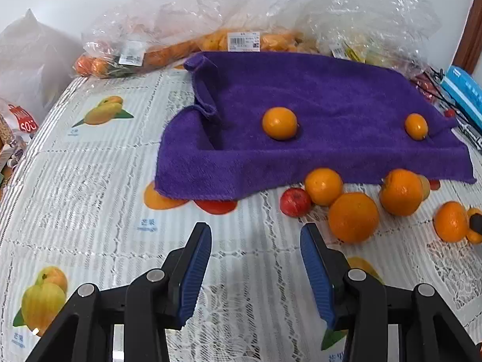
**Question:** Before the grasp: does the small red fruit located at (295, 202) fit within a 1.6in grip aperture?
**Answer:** yes

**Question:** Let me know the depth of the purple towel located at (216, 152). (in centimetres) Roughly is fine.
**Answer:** 18cm

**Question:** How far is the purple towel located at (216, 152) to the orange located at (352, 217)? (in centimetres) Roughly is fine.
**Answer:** 11cm

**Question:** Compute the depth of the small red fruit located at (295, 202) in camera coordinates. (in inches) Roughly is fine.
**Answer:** 7in

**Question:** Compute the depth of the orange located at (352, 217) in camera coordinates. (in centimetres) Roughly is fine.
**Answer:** 17cm

